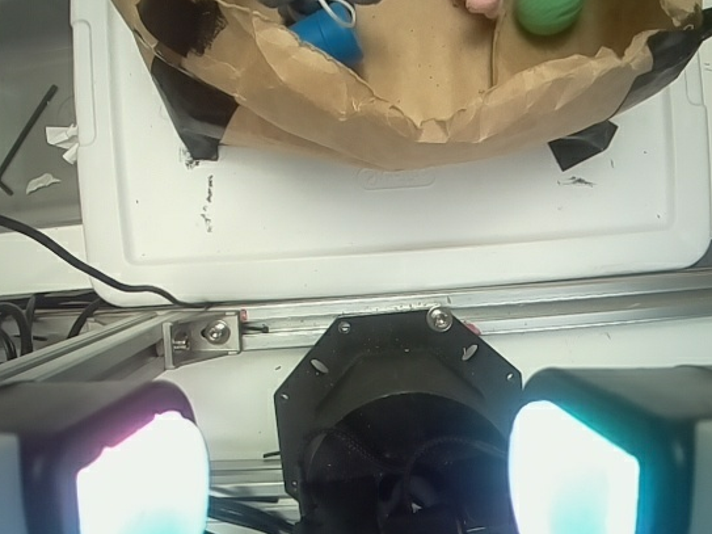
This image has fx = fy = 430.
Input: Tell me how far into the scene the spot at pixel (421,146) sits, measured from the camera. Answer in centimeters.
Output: 16.9 centimetres
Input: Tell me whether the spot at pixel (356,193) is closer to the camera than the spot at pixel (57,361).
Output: Nope
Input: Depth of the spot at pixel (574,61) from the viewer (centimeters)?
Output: 17.2 centimetres
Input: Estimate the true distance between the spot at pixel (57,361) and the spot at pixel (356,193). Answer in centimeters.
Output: 23.6 centimetres
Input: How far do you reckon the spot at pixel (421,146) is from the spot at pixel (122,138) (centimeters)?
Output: 29.3 centimetres
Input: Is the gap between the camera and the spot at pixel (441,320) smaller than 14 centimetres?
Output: Nope
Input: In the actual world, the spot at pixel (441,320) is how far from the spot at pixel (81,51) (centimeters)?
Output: 38.2 centimetres
